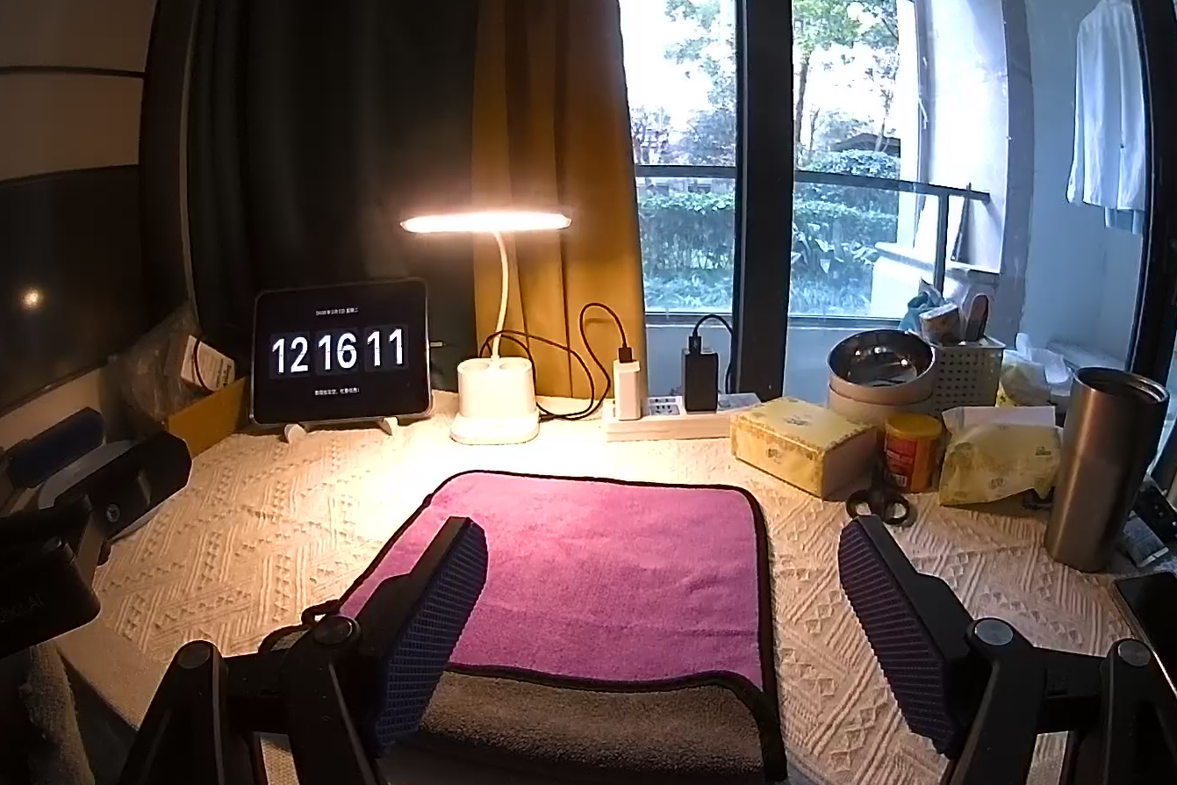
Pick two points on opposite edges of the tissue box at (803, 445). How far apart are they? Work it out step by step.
Actual size: about 14.9 cm
Edge pixels: (731, 419), (870, 469)
Size in pixels = sqrt((870 - 731)^2 + (469 - 419)^2) = 148 px
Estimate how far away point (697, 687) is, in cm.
25.8
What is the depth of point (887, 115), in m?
2.107
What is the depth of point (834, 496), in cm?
47.5
